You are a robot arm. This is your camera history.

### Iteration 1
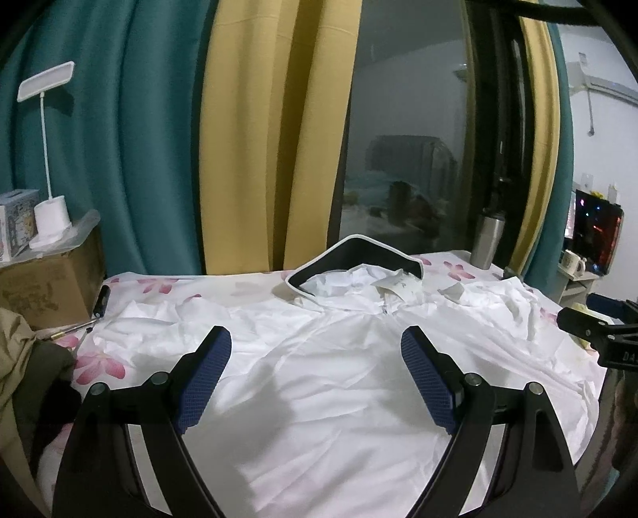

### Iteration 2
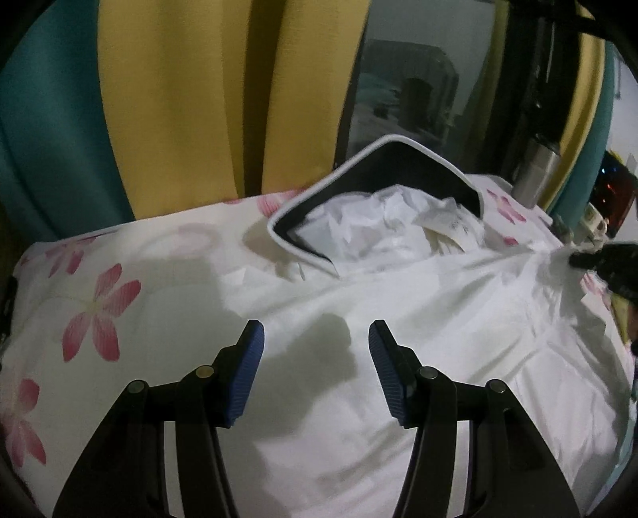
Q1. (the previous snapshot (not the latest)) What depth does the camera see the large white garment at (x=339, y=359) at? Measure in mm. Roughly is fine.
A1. ~290mm

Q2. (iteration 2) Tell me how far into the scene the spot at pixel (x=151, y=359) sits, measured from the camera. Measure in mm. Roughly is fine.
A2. ~132mm

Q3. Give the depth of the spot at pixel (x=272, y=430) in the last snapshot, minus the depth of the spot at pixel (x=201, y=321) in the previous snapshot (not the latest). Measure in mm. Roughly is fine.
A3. -196mm

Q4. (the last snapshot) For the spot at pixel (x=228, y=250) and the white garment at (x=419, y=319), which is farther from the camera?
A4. The spot at pixel (x=228, y=250)

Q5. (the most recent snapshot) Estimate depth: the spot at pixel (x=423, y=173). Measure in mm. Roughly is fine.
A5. ~242mm

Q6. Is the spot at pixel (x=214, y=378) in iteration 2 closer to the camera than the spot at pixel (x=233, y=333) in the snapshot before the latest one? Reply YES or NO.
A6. YES

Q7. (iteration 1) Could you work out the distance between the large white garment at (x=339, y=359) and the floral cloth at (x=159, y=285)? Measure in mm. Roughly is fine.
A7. ~351mm

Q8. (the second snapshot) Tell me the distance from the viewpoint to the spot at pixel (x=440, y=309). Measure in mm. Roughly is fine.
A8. ~180mm

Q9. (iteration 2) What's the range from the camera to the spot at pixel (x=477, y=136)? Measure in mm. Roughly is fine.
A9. ~755mm

